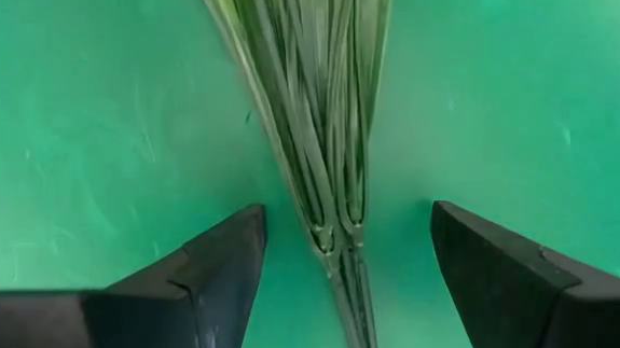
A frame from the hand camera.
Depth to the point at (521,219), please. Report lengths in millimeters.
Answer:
I'd estimate 113mm.
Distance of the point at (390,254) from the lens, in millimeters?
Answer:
Looks like 111mm.
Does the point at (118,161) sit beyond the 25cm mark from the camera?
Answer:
Nope
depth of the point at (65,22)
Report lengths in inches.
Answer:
Close to 4.1in.
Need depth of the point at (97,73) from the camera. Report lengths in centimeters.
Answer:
The depth is 10.5cm.
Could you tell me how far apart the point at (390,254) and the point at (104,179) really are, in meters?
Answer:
Estimated: 0.091m.
